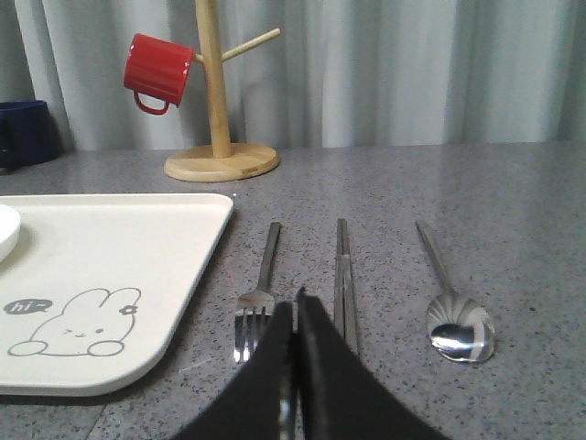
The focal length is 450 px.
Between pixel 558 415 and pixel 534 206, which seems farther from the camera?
pixel 534 206

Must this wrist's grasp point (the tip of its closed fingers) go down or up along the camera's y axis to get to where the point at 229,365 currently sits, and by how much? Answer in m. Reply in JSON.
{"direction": "down", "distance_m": 0.053}

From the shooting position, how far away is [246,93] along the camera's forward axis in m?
0.646

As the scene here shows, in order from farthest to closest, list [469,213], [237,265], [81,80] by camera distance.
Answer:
[81,80], [469,213], [237,265]

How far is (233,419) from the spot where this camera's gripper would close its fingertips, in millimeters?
52

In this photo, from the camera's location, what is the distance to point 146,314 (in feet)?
0.954

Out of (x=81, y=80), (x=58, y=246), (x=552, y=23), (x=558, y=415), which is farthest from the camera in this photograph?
(x=81, y=80)

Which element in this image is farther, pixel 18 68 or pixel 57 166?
pixel 18 68

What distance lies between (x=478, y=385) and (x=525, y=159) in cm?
42.1

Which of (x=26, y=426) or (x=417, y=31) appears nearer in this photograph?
(x=26, y=426)

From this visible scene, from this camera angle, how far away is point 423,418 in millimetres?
211

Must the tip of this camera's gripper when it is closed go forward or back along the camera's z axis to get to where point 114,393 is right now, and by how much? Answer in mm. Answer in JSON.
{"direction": "forward", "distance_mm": 115}

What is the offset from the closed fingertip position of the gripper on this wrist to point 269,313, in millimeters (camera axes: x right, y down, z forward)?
(-15, 30, 153)

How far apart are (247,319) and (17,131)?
512 millimetres

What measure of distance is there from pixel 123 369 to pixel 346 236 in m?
0.212

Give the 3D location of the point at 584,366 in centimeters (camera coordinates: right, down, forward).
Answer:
(15.4, 8.2, 23.7)

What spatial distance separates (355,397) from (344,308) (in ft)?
0.729

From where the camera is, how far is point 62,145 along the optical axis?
695 mm

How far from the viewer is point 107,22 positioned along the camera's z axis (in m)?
0.648

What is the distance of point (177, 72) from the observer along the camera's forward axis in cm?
50.8

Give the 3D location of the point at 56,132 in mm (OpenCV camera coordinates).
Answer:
(-350, -115, 681)

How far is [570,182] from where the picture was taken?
1.599ft

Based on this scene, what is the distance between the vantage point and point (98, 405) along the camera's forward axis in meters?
0.225

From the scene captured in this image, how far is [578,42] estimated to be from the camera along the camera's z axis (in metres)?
0.594

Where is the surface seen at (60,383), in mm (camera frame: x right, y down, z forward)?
(-110, 84, 219)

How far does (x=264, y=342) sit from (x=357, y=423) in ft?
0.101

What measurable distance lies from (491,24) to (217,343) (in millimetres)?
548
